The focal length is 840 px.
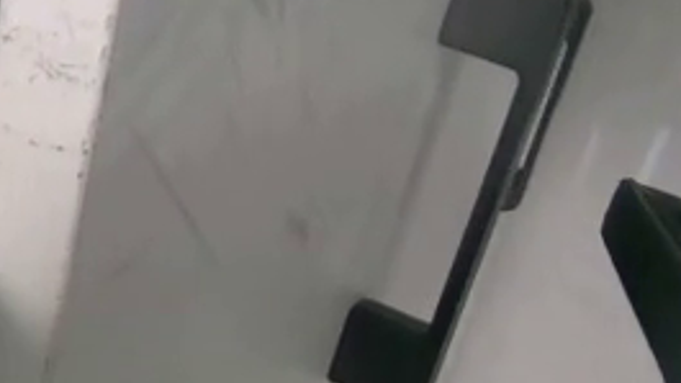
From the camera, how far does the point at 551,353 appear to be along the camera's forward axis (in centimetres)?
64.0

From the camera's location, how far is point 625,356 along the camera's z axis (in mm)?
619

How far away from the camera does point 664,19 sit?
1.949ft

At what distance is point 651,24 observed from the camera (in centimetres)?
59.7

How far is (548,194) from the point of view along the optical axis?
0.629m
